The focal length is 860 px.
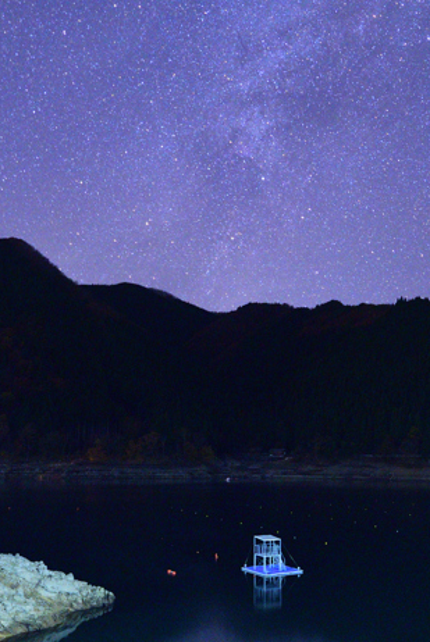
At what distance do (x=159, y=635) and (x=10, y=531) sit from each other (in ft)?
127

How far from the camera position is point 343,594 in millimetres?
51577

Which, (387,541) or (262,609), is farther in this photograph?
(387,541)

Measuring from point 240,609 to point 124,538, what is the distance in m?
28.7

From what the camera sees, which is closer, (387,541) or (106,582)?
(106,582)

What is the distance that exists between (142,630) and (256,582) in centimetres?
1480

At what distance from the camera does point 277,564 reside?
56.3 meters

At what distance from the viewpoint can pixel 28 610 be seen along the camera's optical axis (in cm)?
3957

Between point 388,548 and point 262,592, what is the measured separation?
2183 centimetres

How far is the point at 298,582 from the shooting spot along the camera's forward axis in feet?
180

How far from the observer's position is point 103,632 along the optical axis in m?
40.2

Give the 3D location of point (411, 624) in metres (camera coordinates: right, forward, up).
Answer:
(10.03, 44.13, -15.65)

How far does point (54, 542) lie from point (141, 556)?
851 centimetres

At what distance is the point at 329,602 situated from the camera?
49030 mm

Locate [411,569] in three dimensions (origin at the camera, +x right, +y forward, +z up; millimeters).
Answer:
(13902, 60999, -17758)

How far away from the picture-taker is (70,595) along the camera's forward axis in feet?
143

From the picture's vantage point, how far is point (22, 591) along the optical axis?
40.8 m

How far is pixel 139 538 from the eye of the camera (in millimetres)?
74803

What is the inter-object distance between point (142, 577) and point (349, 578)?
13496 millimetres

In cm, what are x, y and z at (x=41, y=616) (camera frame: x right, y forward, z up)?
(-791, 3994, -1362)
